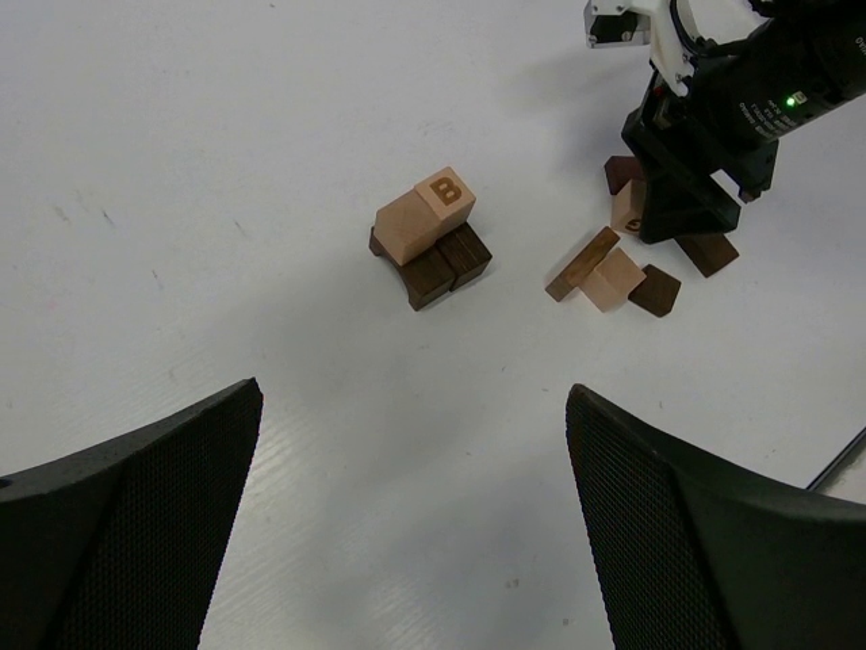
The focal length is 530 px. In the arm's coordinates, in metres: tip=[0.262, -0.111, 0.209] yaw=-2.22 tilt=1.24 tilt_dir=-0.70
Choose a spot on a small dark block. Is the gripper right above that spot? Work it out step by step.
Small dark block: at (656, 294)
Spot straight below the gripper: (373, 463)
Error right in the picture ≈ 0.206 m
Error up in the picture ≈ 0.129 m
Picture right, in the arm's axes = (cos(yaw), sin(yaw)) = (cos(-2.22), sin(-2.22)) = (-0.605, -0.797)
Picture up, in the arm's axes = (-sin(yaw), cos(yaw)) = (0.797, -0.605)
Move = error right * picture right + error up * picture up = 0.206 * (-0.605, -0.797) + 0.129 * (0.797, -0.605) = (-0.022, -0.242) m
Goal = tip + move = (0.262, -0.111) + (-0.022, -0.242) = (0.240, -0.353) m
Length of the move = sqrt((-0.022)^2 + (-0.242)^2) = 0.243 m
Lined up (within 0.02 m)? 0.243 >= 0.02, so no
